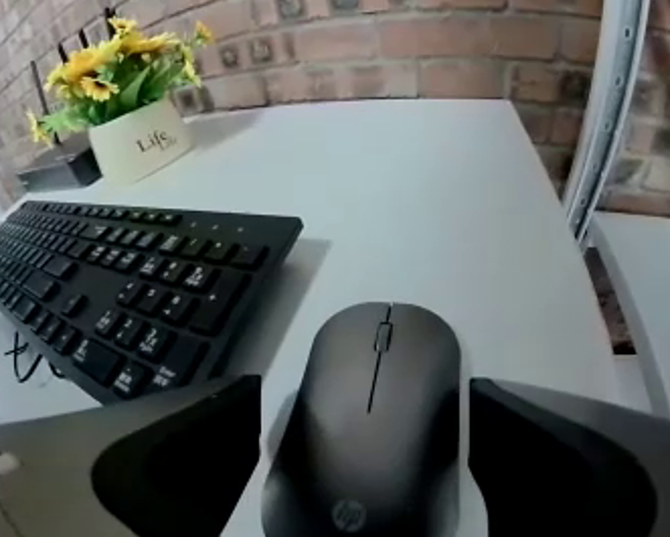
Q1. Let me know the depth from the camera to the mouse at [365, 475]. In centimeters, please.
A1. Approximately 7.9 cm.

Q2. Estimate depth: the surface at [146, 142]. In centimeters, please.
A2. Around 32.0 cm.

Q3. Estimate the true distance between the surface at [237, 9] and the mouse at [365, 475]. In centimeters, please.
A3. My estimate is 54.2 cm.

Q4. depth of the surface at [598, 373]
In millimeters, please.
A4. 109 mm.

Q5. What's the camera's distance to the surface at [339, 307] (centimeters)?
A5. About 16.3 cm.

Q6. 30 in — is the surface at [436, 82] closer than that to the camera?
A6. Yes

